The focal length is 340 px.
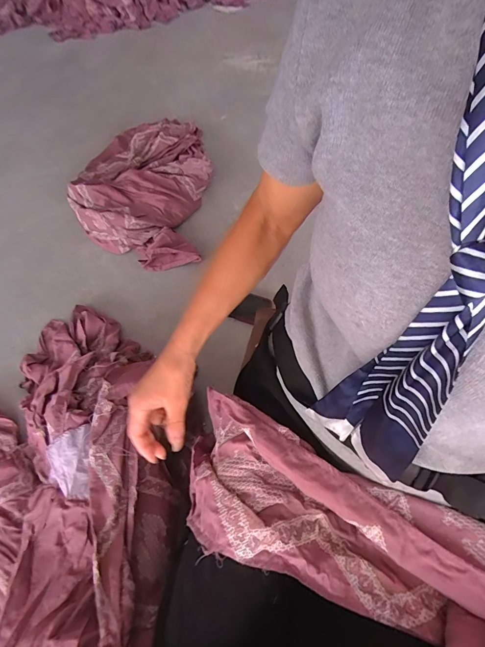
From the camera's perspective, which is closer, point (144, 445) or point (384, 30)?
point (384, 30)

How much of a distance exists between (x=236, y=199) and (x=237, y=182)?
2.92 inches

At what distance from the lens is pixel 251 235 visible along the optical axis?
39.4 cm

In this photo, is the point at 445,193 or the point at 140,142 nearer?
the point at 445,193

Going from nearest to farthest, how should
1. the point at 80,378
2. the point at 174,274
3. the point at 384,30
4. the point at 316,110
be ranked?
the point at 384,30
the point at 316,110
the point at 80,378
the point at 174,274

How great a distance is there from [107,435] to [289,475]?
0.340m

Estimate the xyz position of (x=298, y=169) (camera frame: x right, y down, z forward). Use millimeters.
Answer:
(42, -114, 254)

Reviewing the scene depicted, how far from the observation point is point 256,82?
1.416m

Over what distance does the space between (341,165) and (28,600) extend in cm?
70.4

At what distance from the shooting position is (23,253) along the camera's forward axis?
1012 millimetres

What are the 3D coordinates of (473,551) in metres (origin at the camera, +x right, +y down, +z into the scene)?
(0.226, 0.223, 0.337)

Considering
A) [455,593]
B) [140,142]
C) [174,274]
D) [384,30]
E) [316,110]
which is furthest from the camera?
[140,142]

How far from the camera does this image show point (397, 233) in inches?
7.43

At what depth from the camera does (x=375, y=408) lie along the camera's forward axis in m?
0.277

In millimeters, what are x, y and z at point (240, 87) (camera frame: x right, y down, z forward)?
(-9, -945, 1377)

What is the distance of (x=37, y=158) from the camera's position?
1.103 metres

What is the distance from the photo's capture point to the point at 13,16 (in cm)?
173.2

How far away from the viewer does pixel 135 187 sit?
3.164 ft

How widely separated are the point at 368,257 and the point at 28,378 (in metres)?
0.792

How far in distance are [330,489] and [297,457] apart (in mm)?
44

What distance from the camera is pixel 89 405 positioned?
0.613 m

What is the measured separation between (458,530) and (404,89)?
1.270 ft

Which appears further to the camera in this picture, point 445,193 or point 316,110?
point 316,110
